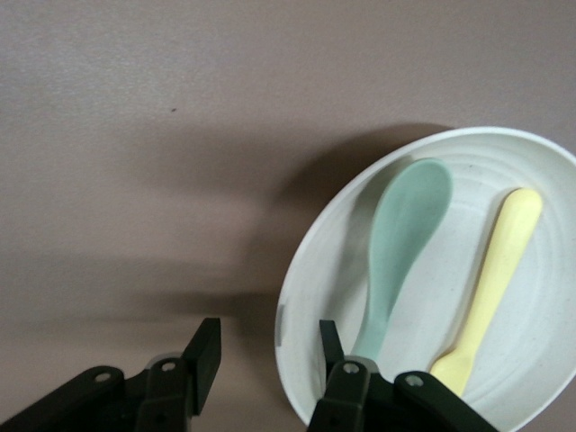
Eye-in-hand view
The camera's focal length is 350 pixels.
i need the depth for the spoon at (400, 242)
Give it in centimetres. Roughly 18.3 cm.
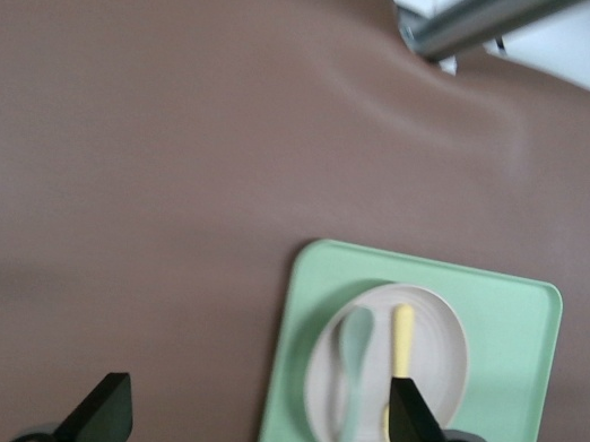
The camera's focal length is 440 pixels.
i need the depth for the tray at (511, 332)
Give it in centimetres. Roughly 52.7 cm.
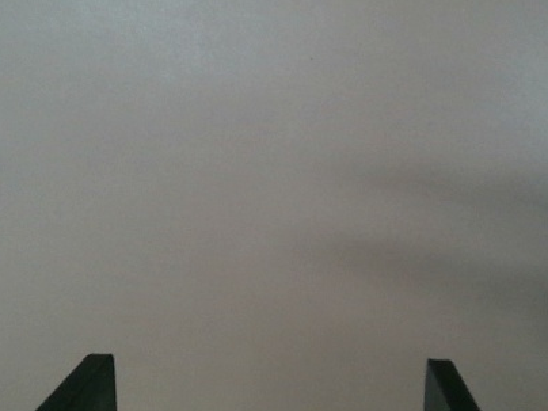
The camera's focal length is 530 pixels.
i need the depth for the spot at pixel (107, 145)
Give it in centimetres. Roughly 60.8 cm.
